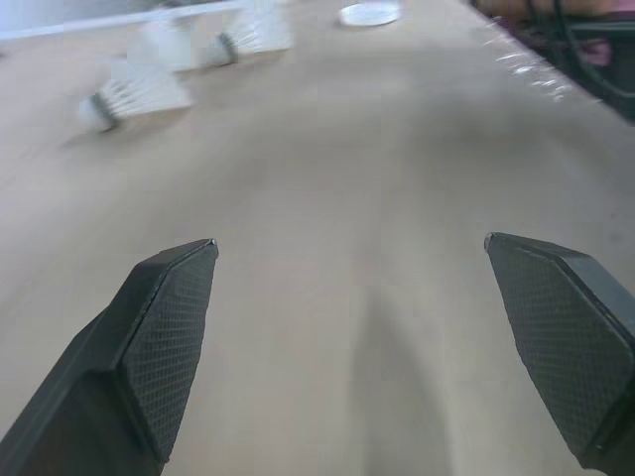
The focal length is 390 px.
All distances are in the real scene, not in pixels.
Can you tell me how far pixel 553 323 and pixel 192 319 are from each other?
0.072 metres

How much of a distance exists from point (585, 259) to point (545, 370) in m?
0.023

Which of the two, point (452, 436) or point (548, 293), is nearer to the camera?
point (548, 293)

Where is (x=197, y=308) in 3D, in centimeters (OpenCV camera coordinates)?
(-2.7, 1.6, 8.7)

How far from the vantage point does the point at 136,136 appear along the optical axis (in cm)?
31.5

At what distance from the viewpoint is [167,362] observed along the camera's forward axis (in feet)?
0.226

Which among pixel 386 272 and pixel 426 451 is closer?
pixel 426 451

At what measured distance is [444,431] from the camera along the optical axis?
114mm

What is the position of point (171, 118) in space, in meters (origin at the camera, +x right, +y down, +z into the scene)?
(-0.127, -0.101, 0.333)

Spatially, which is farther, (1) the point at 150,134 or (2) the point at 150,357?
(1) the point at 150,134

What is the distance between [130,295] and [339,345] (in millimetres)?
90

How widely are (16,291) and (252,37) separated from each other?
0.980 ft

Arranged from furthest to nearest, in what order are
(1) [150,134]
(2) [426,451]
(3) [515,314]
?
(1) [150,134] → (2) [426,451] → (3) [515,314]

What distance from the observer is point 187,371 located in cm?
7.8

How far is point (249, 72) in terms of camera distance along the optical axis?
0.397 meters

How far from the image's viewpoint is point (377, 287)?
6.28 inches

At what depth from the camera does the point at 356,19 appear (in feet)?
1.534

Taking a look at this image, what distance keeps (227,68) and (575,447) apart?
428 millimetres

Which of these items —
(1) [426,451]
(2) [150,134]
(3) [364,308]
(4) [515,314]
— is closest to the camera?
(4) [515,314]

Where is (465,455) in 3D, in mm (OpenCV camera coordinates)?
(41, 61, 107)

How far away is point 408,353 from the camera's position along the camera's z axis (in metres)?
0.135

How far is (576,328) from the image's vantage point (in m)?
0.066
